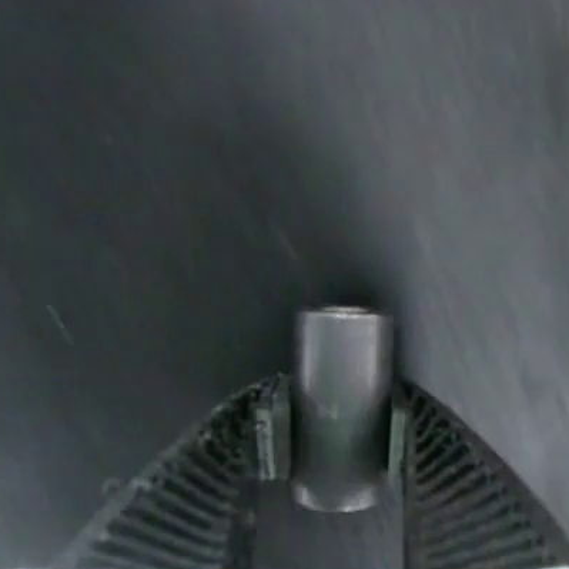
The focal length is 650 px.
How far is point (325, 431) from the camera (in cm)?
12.4
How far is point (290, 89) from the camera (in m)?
0.135
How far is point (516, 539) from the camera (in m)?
0.088
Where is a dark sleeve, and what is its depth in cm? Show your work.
Pixel: (341, 388)
Edge pixels: (337, 512), (346, 307)
Size in pixels = √((346 − 337)² + (512 − 307)²) = 205 px
True size ≈ 4.1 cm
Depth = focal length × true size / size in pixels = 650 × 4.1 / 205 = 13.0 cm
